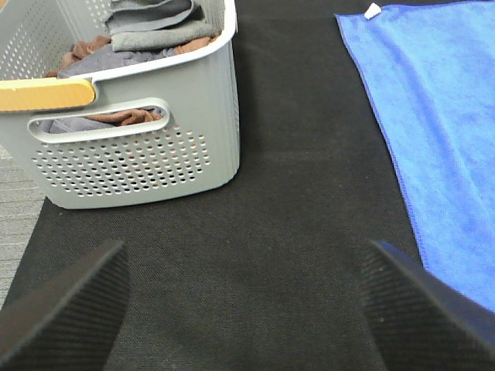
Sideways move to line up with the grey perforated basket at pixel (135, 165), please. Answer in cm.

Left by 11 centimeters.

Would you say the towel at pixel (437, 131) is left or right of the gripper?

Right.

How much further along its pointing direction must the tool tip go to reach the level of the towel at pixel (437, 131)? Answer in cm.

Approximately 37 centimeters.

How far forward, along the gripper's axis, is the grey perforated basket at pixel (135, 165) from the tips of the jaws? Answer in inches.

Approximately 11 inches.

